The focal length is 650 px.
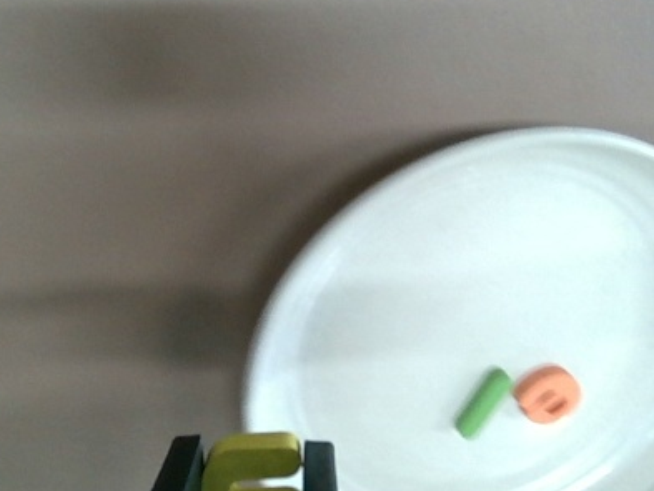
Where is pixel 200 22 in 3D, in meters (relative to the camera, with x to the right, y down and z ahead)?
(-0.040, -0.070, 0.199)

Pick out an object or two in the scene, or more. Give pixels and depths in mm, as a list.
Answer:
- beige plate (594, 260): 254 mm

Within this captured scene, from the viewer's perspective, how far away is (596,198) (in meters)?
0.241

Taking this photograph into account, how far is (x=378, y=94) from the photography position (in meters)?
0.218

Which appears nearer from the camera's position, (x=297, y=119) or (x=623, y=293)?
(x=297, y=119)

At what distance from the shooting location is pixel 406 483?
10.97 inches

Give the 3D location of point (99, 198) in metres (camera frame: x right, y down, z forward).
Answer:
(-0.077, -0.016, 0.215)

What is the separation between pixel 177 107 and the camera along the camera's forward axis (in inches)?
8.19

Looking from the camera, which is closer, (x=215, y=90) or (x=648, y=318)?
(x=215, y=90)

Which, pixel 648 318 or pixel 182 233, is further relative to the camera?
pixel 648 318

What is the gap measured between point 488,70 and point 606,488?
19.1 cm

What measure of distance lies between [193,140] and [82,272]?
0.062 m

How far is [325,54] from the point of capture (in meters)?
0.210

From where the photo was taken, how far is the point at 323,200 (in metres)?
0.229

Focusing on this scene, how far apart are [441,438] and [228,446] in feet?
0.493

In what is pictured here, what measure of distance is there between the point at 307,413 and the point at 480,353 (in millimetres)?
73

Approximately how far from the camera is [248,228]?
22.8 centimetres

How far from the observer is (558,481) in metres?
0.290
